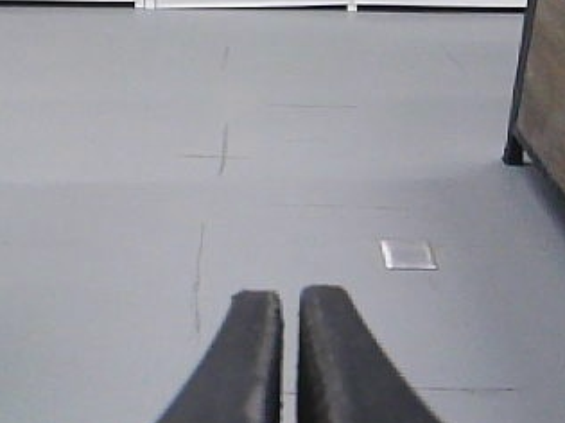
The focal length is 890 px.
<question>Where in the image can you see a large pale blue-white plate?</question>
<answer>not in frame</answer>
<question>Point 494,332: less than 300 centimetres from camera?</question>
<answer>yes</answer>
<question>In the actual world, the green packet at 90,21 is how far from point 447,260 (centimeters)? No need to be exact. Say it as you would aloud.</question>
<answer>can't see any green packet</answer>
